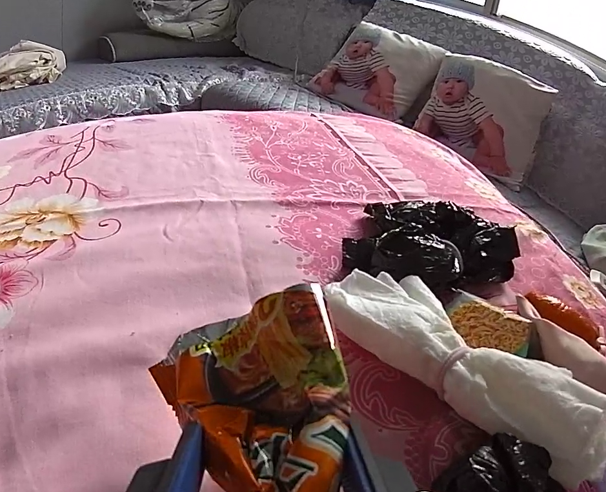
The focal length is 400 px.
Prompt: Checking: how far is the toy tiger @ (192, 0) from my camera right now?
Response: Approximately 173.9 cm

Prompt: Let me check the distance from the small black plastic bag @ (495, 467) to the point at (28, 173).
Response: Approximately 41.7 cm

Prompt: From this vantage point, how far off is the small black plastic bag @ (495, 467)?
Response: Approximately 11.8 cm

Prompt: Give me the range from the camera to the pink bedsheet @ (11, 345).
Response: Approximately 16.3 cm

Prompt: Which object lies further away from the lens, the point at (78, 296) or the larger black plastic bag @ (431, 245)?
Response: The larger black plastic bag @ (431, 245)

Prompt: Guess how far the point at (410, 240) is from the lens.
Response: Approximately 24.4 cm

